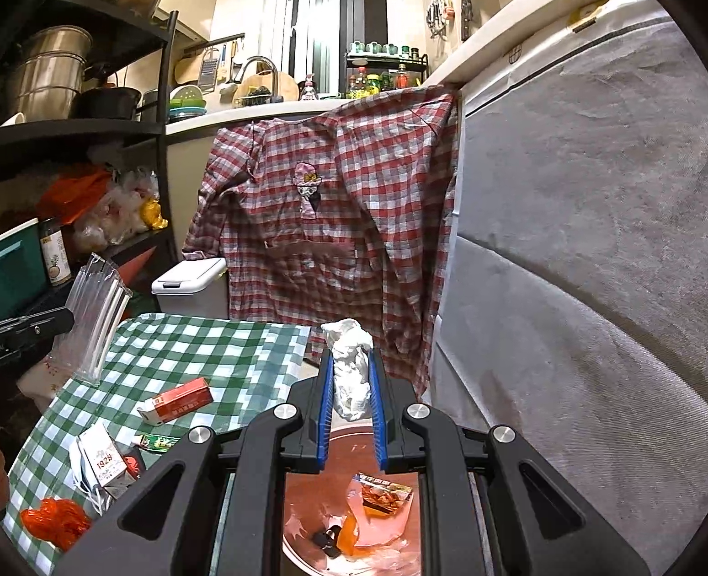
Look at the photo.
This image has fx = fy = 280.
Is it more than 19 centimetres from the camera to the point at x=366, y=480?
Answer: yes
distance camera the point at x=582, y=240
[centimeters] Number only.
Answer: 15.7
From the camera's point of view, is the point at x=333, y=372 or the point at x=535, y=107 farther away?
Answer: point at x=535, y=107
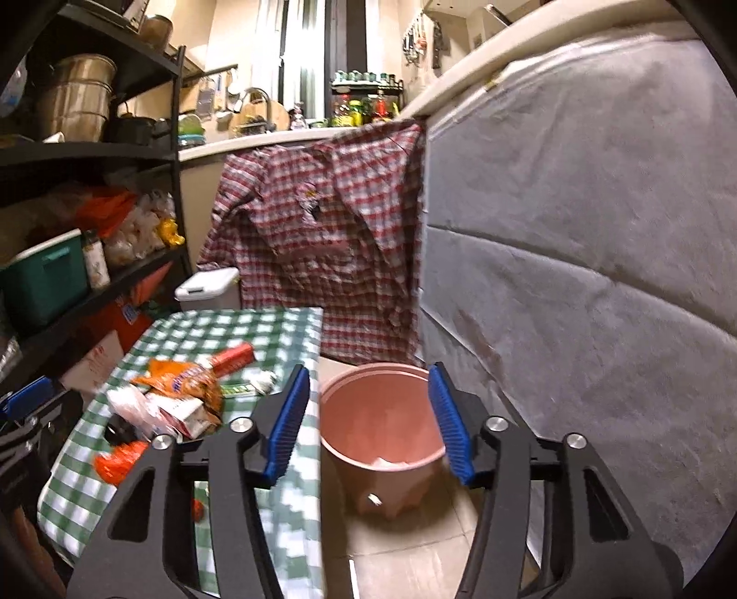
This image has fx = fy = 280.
Is it more than 42 centimetres from the camera to the point at x=323, y=347?
Answer: yes
distance camera the point at x=205, y=90
[centimeters] Number only.
Answer: 111.3
From the camera's point of view, is the point at x=345, y=294 or the point at x=390, y=226 farther away?
Answer: point at x=345, y=294
